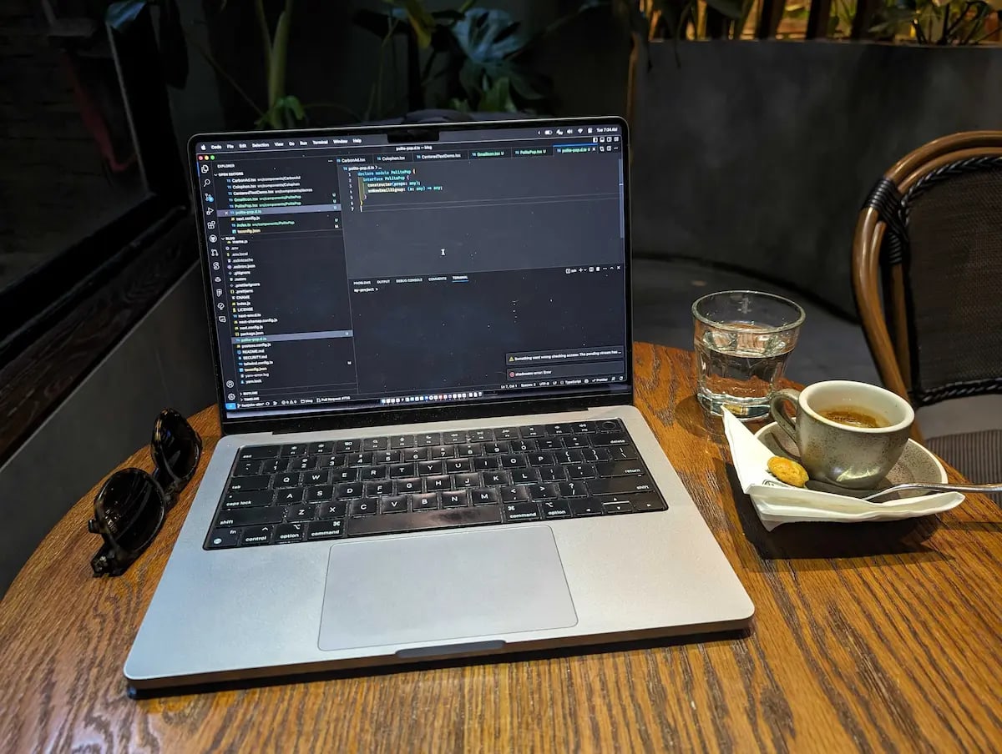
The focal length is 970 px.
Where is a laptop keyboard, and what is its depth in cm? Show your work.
Position in the image: (429, 484)
Opposite edges: (220, 504), (645, 468)
Size in pixels = sqrt((645 - 220)**2 + (504 - 468)**2) = 427 px
Real size ~ 27.0 cm
Depth = focal length * real size / size in pixels = 970 * 27.0 / 427 = 61.3 cm
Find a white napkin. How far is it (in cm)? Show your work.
Position in the image: (812, 500)
Opposite edges: (736, 469), (958, 505)
Size in pixels = sqrt((958 - 736)**2 + (505 - 469)**2) = 225 px
Real size ~ 13.2 cm
Depth = focal length * real size / size in pixels = 970 * 13.2 / 225 = 56.9 cm
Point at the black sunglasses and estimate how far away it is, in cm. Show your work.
Position in the image: (144, 495)
Opposite edges: (95, 575), (187, 423)
Size in pixels = sqrt((187 - 95)**2 + (575 - 423)**2) = 178 px
Real size ~ 10.9 cm
Depth = focal length * real size / size in pixels = 970 * 10.9 / 178 = 59.4 cm
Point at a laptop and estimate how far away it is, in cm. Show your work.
Position in the image: (425, 413)
Opposite edges: (415, 658), (430, 128)
Size in pixels = sqrt((430 - 415)**2 + (658 - 128)**2) = 530 px
Real size ~ 35.4 cm
Depth = focal length * real size / size in pixels = 970 * 35.4 / 530 = 64.8 cm
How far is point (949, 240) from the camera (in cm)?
88.9
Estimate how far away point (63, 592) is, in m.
0.557
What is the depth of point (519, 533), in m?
0.575
